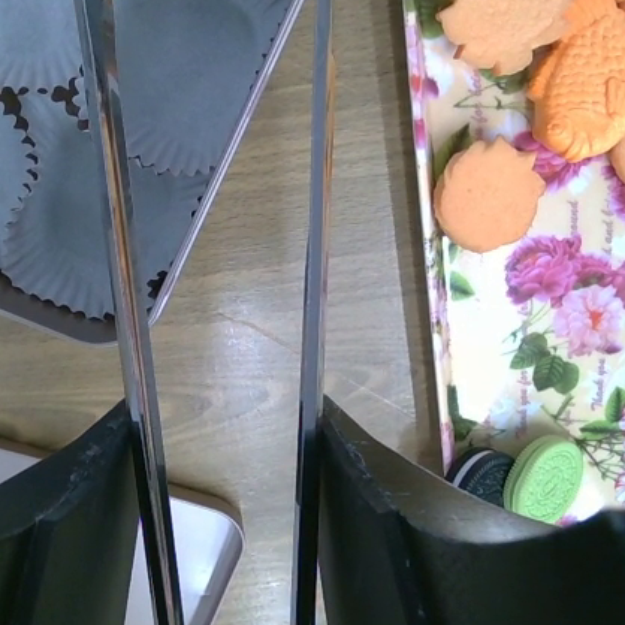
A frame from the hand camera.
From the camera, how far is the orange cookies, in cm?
21.5

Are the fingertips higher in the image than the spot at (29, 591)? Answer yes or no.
yes

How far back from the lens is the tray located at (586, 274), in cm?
24.4

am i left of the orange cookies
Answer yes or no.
yes

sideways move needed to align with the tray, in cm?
right by 15.1

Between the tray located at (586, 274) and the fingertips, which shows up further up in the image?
the tray located at (586, 274)

